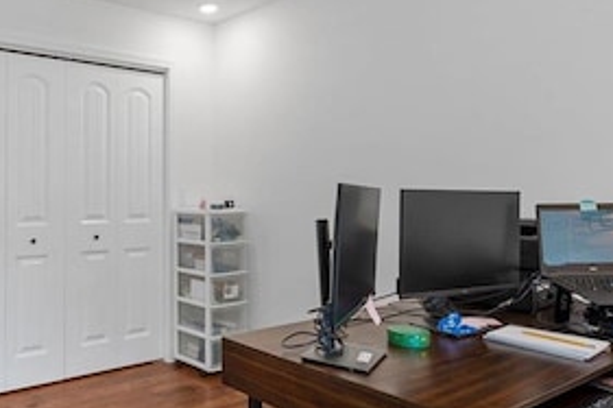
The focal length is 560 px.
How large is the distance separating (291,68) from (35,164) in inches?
68.7

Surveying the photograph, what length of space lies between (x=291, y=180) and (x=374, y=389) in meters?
2.45

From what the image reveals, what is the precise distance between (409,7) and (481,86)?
590 mm

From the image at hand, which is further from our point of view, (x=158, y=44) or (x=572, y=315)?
(x=158, y=44)

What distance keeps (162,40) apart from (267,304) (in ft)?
6.50

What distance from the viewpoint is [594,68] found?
270 centimetres

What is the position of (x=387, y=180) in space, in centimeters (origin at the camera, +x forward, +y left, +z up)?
(330, -39, 13)

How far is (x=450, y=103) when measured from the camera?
3080mm

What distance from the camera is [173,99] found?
12.8ft

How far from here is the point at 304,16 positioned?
11.9ft

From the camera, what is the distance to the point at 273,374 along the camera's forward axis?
1.59 meters

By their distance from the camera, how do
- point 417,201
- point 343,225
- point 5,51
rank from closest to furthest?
point 343,225, point 417,201, point 5,51

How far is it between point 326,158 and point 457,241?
4.84ft

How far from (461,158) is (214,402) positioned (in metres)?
1.88

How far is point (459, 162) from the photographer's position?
3062mm

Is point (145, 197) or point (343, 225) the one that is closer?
point (343, 225)

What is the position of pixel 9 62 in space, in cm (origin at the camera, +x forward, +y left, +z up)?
(307, 179, 87)

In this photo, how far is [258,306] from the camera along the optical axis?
3.92m

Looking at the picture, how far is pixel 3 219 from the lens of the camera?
120 inches

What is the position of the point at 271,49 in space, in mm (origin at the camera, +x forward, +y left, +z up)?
(3830, 265, 1040)

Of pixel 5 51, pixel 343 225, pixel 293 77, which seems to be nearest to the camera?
pixel 343 225

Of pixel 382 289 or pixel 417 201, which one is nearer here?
pixel 417 201

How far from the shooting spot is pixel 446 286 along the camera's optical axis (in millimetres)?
2141
